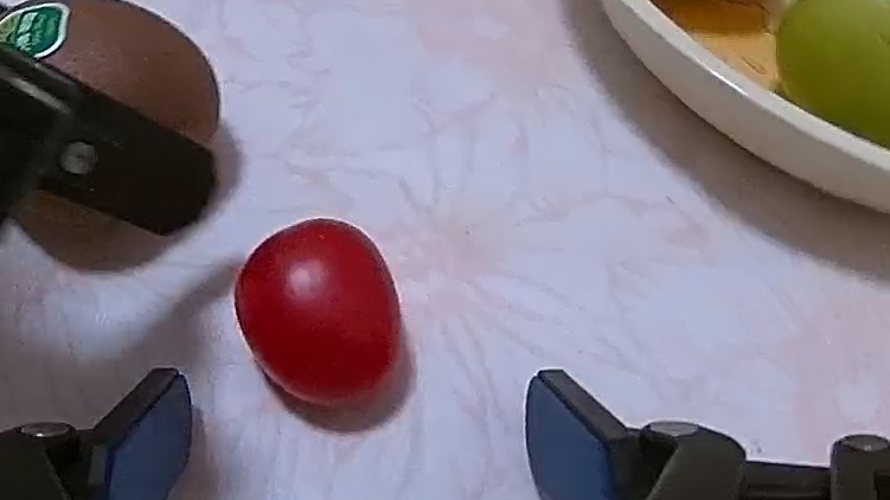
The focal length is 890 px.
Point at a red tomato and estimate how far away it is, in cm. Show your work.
Location: (320, 309)
Edges: (250, 353), (399, 294)
Apparent span = √((399 − 250)² + (353 − 294)²) = 160 px
True span ≈ 2.9 cm
Distance from the camera = focal length × true span / apparent span = 890 × 2.9 / 160 = 16.1 cm
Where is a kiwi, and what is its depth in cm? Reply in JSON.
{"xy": [152, 61], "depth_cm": 17.6}
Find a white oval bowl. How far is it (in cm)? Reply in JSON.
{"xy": [875, 181], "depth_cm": 16.8}
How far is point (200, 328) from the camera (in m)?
0.179
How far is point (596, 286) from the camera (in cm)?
18.5
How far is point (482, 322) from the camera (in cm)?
18.0
